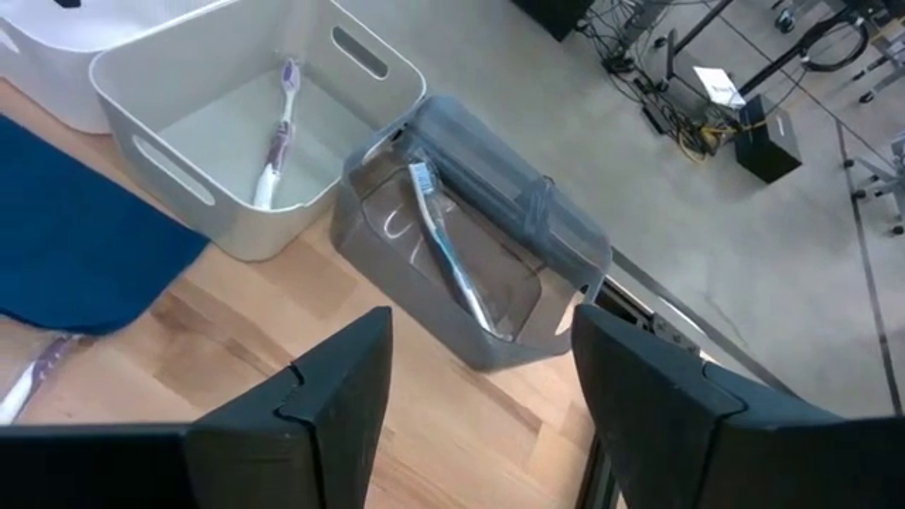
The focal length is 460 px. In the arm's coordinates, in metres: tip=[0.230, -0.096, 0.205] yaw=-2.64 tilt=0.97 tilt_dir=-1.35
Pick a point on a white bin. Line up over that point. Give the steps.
White bin: pixel (187, 82)
Going straight down, the gripper lands at: (328, 457)
Gap right in the image ≈ -0.142 m
Gap up in the image ≈ 0.233 m
Image right, in the arm's axes = (cos(yaw), sin(yaw)) = (cos(-2.64), sin(-2.64)) = (-0.877, -0.481)
Image up, in the arm's axes = (-sin(yaw), cos(yaw)) = (0.481, -0.877)
Move = gap right × image right + gap up × image up = -0.142 × (-0.877, -0.481) + 0.233 × (0.481, -0.877) = (0.237, -0.136) m
Goal = tip + move = (0.230, -0.096) + (0.237, -0.136) = (0.467, -0.232) m
Distance to move = √(0.237² + (-0.136)²) = 0.273 m
Lined up before moving (within 0.02 m)? 0.273 ≥ 0.02, so no
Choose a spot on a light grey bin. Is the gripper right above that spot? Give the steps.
Light grey bin: pixel (532, 246)
Going straight down, the gripper lands at: (328, 457)
Gap right in the image ≈ 0.160 m
Gap up in the image ≈ 0.190 m
Image right, in the arm's axes = (cos(yaw), sin(yaw)) = (cos(-2.64), sin(-2.64)) = (-0.877, -0.481)
Image up, in the arm's axes = (-sin(yaw), cos(yaw)) = (0.481, -0.877)
Move = gap right × image right + gap up × image up = 0.160 × (-0.877, -0.481) + 0.190 × (0.481, -0.877) = (-0.049, -0.244) m
Goal = tip + move = (0.230, -0.096) + (-0.049, -0.244) = (0.181, -0.340) m
Distance to move = √((-0.049)² + (-0.244)²) = 0.249 m
Lined up (within 0.02 m)? 0.249 ≥ 0.02, so no
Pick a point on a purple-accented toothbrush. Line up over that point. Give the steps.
Purple-accented toothbrush: pixel (290, 77)
Going straight down, the gripper lands at: (328, 457)
Gap right in the image ≈ -0.080 m
Gap up in the image ≈ 0.295 m
Image right, in the arm's axes = (cos(yaw), sin(yaw)) = (cos(-2.64), sin(-2.64)) = (-0.877, -0.481)
Image up, in the arm's axes = (-sin(yaw), cos(yaw)) = (0.481, -0.877)
Move = gap right × image right + gap up × image up = -0.080 × (-0.877, -0.481) + 0.295 × (0.481, -0.877) = (0.212, -0.220) m
Goal = tip + move = (0.230, -0.096) + (0.212, -0.220) = (0.442, -0.316) m
Distance to move = √(0.212² + (-0.220)²) = 0.306 m
Lined up before moving (within 0.02 m)? 0.306 ≥ 0.02, so no
